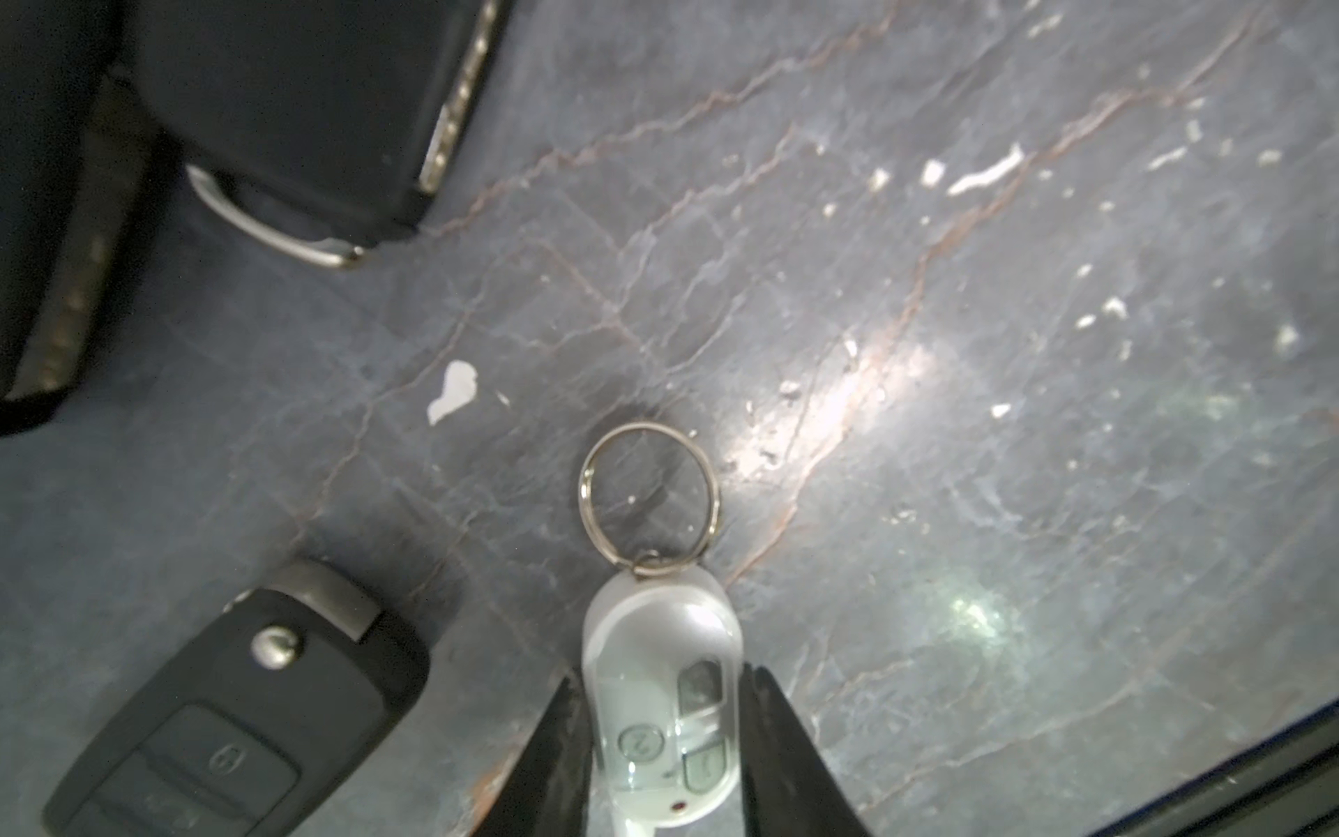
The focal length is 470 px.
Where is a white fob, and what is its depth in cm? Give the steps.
Location: (662, 640)
Edges: (592, 708), (737, 694)
Apparent span = √((737 − 592)² + (708 − 694)²) = 146 px
Physical span ≈ 2.7 cm
Depth = focal length × physical span / apparent span = 470 × 2.7 / 146 = 8.7 cm
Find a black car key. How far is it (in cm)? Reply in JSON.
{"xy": [272, 704], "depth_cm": 7.5}
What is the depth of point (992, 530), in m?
0.101
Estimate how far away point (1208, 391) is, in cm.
9.8
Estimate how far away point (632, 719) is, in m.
0.085
